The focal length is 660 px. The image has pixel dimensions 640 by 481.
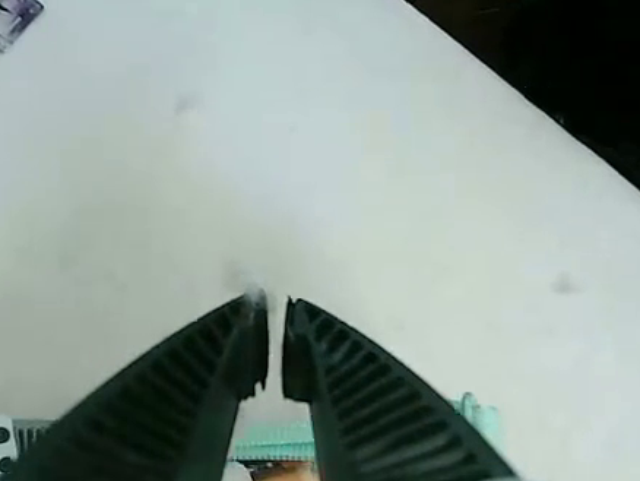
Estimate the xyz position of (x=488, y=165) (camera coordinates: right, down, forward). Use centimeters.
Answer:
(12.0, -5.3, 46.7)

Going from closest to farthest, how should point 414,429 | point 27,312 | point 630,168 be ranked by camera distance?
1. point 414,429
2. point 27,312
3. point 630,168

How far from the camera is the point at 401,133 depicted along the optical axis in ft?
1.54

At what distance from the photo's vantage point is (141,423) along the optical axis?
9.6 centimetres

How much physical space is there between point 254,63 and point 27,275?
0.706 ft

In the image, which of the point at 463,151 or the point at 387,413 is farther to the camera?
the point at 463,151

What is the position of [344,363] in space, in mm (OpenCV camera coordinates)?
(4, 21, 117)

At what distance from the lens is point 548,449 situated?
15.25 inches

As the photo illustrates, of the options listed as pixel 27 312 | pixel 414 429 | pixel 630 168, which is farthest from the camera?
pixel 630 168

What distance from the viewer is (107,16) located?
472 millimetres

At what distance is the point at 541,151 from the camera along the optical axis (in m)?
0.48

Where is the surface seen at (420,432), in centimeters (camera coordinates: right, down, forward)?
(1.4, 2.8, 9.7)

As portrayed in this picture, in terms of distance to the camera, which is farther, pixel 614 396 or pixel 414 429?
pixel 614 396

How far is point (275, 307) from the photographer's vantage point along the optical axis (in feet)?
1.31

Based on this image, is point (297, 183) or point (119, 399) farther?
point (297, 183)

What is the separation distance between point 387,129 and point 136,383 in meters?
0.39

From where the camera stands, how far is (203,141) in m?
0.44

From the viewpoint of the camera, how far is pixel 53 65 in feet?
1.47

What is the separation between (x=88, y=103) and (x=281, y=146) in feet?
0.44

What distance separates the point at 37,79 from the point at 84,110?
0.04m

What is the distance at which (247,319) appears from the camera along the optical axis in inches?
5.04

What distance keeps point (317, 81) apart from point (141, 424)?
0.41 meters

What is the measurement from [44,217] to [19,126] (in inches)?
2.74
